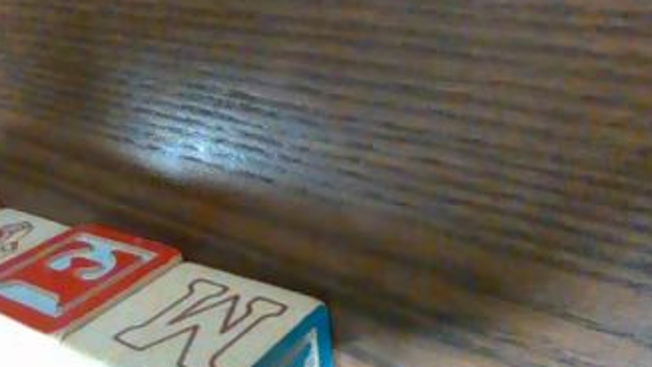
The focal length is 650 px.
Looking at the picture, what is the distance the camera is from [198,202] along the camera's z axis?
11.4 centimetres

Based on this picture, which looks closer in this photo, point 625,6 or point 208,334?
point 625,6

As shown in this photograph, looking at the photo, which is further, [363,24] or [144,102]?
[144,102]

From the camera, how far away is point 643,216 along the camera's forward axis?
0.075m

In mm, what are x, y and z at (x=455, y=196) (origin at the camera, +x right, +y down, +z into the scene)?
(17, 2, 87)

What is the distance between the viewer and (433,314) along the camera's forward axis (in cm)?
9.5

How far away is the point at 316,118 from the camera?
0.308ft

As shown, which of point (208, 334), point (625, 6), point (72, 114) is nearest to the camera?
point (625, 6)

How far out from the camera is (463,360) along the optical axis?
96 millimetres

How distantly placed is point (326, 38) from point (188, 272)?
50 mm

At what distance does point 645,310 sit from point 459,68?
0.037 m

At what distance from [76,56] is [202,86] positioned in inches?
1.20

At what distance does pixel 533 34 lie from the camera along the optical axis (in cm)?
7.4

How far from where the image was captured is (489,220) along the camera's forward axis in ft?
0.280

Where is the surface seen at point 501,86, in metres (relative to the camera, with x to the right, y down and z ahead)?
(0.021, -0.012, 0.078)

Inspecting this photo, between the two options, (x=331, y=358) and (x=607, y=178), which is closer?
(x=607, y=178)

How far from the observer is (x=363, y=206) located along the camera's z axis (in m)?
0.095

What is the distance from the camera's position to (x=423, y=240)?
0.092 m

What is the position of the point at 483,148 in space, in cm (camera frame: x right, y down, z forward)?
(2.0, -0.4, 8.2)

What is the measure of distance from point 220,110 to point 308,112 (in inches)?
0.67

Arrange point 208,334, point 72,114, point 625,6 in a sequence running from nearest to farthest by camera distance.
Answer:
1. point 625,6
2. point 208,334
3. point 72,114

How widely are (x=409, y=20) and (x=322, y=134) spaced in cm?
2.2
